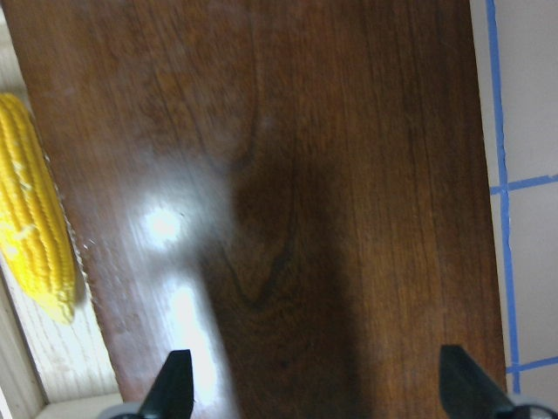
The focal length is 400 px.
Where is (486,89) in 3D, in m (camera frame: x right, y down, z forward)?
(0.230, -0.136, 0.451)

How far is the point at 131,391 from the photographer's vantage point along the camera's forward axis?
0.875ft

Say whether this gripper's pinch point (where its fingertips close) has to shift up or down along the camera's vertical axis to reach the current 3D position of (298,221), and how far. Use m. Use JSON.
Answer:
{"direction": "up", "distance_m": 0.051}

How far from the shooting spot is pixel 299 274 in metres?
0.259

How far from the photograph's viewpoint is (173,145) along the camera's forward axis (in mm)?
239

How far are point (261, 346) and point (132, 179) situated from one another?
0.441 ft

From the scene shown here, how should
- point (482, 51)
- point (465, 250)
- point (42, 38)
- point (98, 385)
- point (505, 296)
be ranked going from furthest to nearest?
point (505, 296)
point (482, 51)
point (98, 385)
point (465, 250)
point (42, 38)

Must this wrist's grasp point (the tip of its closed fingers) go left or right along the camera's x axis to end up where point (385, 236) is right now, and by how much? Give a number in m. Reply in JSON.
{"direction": "right", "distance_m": 0.054}

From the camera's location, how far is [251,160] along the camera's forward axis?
0.243 m

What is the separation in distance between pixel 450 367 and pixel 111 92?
8.56 inches

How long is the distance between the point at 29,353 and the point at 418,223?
356 mm

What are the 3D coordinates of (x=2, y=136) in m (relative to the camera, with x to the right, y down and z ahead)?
(-0.194, -0.052, 0.280)

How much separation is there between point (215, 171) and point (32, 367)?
28.2 cm

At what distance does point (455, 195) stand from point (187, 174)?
0.166m

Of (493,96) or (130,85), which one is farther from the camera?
(493,96)

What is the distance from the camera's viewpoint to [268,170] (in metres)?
0.245

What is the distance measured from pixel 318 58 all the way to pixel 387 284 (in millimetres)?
147

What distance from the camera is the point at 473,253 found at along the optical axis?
0.262 m

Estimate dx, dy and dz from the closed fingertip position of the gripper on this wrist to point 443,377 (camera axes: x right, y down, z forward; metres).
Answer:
(0.045, 0.001, -0.018)

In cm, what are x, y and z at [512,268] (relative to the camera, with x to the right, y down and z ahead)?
(28.2, 7.0, 49.3)

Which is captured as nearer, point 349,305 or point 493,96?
point 349,305

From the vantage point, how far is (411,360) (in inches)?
10.86

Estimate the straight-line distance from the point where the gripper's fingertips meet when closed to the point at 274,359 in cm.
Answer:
11.8

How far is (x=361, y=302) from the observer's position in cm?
26.5

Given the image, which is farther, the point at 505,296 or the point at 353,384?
the point at 505,296

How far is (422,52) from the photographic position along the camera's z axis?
237 mm

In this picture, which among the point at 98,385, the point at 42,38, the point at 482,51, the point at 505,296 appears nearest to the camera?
the point at 42,38
